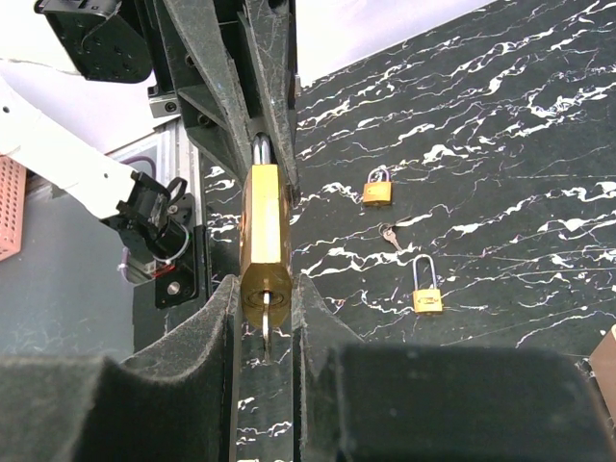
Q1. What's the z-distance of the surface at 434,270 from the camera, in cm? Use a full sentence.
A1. The distance from the camera to the surface at 434,270 is 49.3 centimetres.

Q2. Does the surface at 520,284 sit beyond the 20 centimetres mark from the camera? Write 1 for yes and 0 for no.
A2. 1

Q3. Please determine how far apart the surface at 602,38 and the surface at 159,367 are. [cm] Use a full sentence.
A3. The segment joining the surface at 602,38 and the surface at 159,367 has a length of 72.8 centimetres.

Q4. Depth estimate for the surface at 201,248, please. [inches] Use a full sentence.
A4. The z-distance from the camera to the surface at 201,248 is 24.6 inches.

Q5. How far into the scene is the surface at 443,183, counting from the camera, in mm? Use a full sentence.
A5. The camera is separated from the surface at 443,183 by 551 millimetres.

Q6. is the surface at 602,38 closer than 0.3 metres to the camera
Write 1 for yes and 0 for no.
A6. 0

